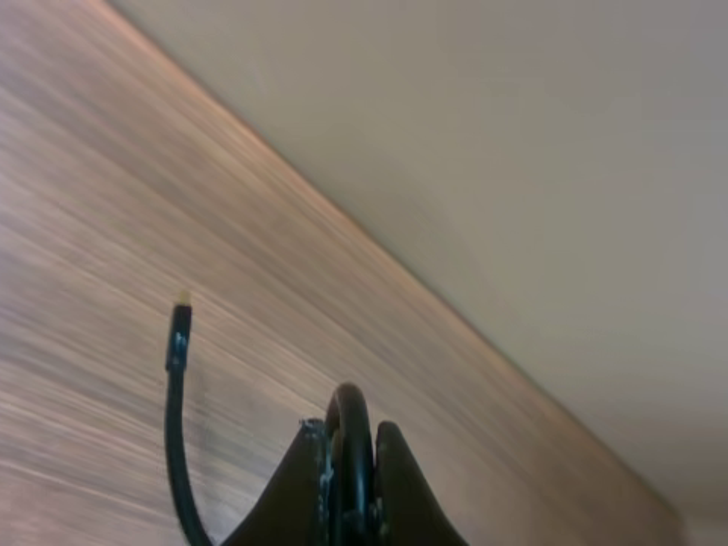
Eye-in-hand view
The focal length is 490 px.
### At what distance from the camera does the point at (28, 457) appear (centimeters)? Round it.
It's 26 cm away.

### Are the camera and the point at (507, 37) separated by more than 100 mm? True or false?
true

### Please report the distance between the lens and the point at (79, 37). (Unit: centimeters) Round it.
33 cm.

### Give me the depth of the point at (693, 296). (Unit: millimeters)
397 mm or so.

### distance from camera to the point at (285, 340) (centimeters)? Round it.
38 cm or so.

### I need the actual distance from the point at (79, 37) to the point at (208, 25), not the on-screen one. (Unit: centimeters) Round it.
Looks like 9 cm.

